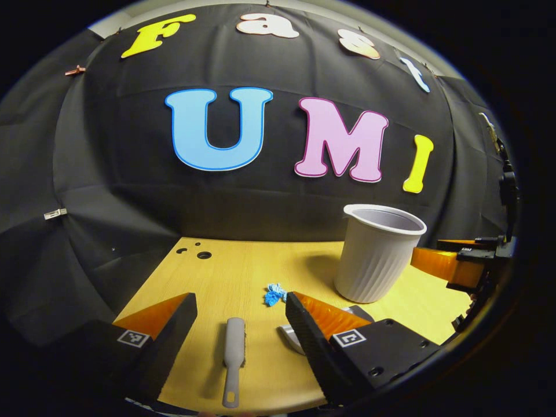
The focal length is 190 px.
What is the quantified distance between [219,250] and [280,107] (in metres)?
0.609

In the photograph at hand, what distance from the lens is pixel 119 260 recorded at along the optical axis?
48.7cm

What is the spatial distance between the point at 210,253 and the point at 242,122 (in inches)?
20.71

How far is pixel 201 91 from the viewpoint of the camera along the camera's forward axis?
0.421 meters

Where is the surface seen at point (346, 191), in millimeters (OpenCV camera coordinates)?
(257, -71, 659)

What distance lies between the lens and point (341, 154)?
0.589 meters

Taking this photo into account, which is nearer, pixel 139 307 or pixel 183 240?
pixel 139 307

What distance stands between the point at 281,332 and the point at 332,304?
169mm

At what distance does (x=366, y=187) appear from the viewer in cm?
64.4

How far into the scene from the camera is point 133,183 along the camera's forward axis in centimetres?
49.5

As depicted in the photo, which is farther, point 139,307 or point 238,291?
point 238,291

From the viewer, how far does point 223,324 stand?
0.324 m

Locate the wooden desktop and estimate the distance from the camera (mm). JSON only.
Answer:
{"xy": [241, 272], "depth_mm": 542}

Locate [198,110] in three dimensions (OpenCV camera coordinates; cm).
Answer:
(-21.9, -33.8, 44.7)

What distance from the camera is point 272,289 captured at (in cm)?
44.7

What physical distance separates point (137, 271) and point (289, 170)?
29.09 inches

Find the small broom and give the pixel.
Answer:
(234, 353)

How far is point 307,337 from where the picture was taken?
0.090 metres

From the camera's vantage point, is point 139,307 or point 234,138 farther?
point 234,138
